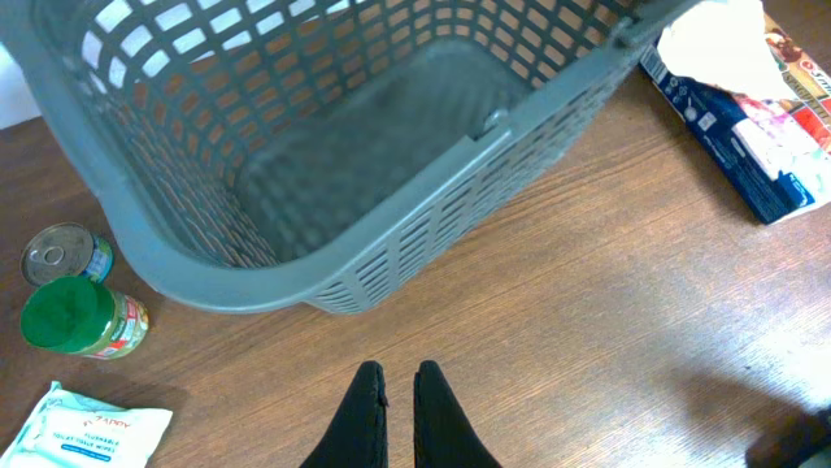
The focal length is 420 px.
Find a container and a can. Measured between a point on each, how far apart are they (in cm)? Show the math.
Container: at (85, 320), depth ≈ 37.0 cm
Can: at (68, 252), depth ≈ 44.8 cm
Offset across the image ≈ 9.8 cm
Depth offset = 44.8 − 37.0 = 7.8 cm
Straight-line distance = √(offset across the image² + depth offset²) = √(9.8² + 7.8²) = 12.5 cm
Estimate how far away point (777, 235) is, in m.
0.477
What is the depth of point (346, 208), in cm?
47.0
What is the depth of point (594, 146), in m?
0.528
